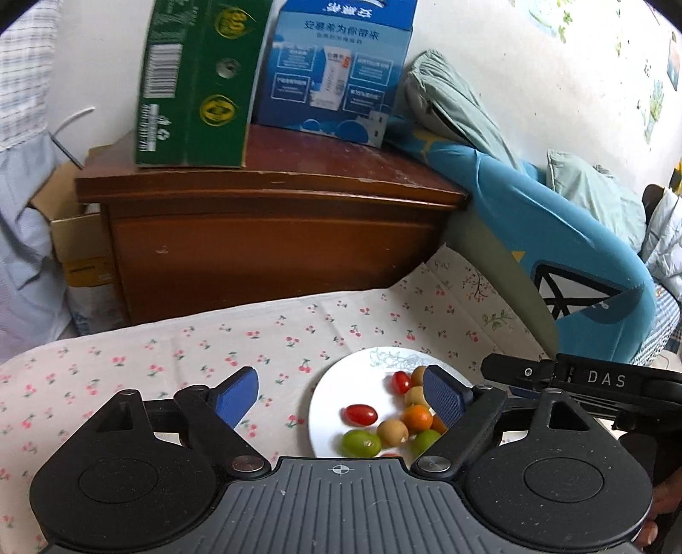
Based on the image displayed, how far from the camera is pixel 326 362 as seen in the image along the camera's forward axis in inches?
13.44

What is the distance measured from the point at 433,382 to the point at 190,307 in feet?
1.137

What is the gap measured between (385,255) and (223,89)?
0.303 metres

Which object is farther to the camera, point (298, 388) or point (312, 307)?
point (312, 307)

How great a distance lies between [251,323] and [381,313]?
173 mm

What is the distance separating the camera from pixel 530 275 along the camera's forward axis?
0.329 meters

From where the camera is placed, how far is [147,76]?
19.6 cm

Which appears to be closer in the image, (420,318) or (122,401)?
(122,401)

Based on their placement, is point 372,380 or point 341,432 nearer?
point 341,432

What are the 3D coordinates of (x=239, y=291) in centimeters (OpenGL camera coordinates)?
(-13.1, 0.4, -39.6)

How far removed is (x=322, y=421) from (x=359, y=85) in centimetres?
50.7

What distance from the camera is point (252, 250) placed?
365 mm

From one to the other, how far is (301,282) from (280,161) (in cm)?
16.4

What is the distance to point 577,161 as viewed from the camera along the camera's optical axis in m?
0.789

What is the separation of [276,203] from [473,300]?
27.4 centimetres

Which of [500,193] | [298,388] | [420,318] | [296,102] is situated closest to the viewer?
[298,388]

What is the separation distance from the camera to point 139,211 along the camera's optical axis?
0.279m

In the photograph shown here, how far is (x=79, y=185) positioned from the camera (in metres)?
0.223

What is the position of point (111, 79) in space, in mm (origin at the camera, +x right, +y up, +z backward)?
(-497, 464, -428)

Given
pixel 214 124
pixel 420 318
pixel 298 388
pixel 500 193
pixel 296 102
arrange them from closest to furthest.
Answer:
pixel 214 124
pixel 298 388
pixel 500 193
pixel 420 318
pixel 296 102

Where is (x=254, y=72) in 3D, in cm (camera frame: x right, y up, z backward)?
(-7.9, 19.9, -22.8)

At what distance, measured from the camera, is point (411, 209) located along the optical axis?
1.333 ft

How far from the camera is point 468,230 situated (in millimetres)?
423
